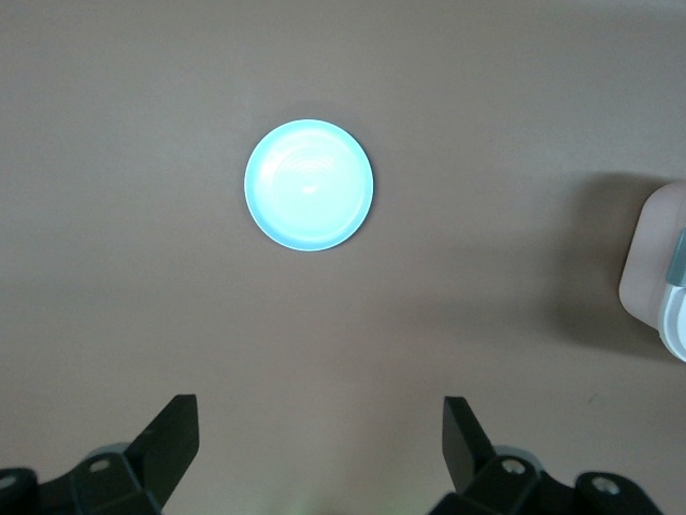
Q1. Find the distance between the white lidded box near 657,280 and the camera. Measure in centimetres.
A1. 50.0 centimetres.

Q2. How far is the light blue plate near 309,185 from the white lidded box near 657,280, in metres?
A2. 0.464 metres.

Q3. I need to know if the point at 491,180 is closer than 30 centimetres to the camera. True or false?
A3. False.

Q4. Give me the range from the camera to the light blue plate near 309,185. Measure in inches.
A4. 23.8 inches.

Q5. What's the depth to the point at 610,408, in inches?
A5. 24.9 inches.

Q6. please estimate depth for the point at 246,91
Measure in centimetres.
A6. 60.1 centimetres.

